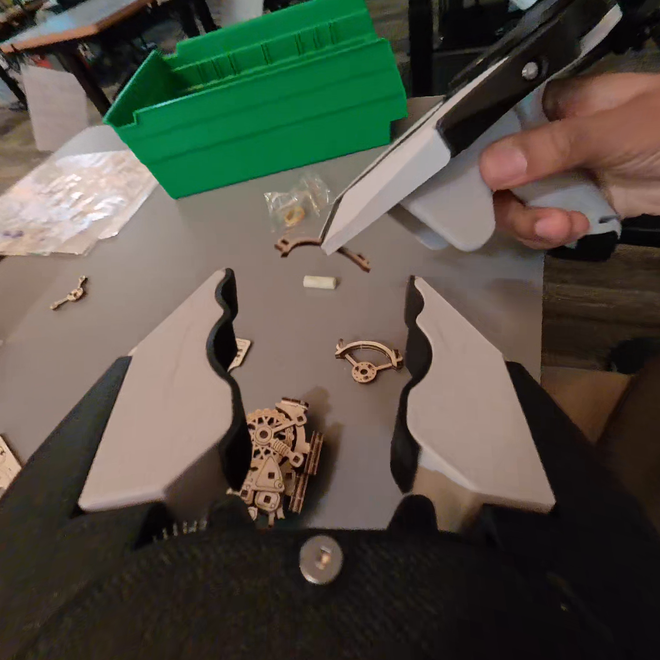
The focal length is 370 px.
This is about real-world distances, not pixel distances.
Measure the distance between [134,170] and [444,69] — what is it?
5.593 feet

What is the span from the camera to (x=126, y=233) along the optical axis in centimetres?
40.8

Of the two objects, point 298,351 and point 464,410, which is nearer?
point 464,410

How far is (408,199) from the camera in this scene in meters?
0.154

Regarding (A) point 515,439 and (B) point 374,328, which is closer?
(A) point 515,439

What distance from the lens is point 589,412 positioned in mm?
214

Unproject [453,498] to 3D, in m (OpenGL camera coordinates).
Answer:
(0.022, -0.030, -0.068)

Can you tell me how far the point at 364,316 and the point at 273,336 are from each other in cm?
7.0

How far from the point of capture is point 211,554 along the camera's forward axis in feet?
0.171

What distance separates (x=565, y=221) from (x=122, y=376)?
19.3 cm

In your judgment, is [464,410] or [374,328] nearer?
[464,410]

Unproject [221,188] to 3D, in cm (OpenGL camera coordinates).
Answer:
(-12.8, 16.8, -42.0)

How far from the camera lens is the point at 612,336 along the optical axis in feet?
3.128

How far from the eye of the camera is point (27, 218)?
19.21 inches

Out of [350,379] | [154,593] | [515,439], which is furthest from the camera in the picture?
[350,379]

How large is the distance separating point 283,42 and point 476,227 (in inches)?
18.22

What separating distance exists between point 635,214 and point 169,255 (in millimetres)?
367

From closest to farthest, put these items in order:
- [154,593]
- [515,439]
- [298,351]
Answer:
[154,593] → [515,439] → [298,351]

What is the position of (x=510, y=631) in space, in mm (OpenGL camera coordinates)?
(22, -36, -46)

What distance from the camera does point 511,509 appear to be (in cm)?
6.3

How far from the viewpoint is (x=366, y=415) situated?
0.225 meters

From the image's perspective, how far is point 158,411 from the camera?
77 millimetres

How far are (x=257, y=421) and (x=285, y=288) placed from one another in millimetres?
123
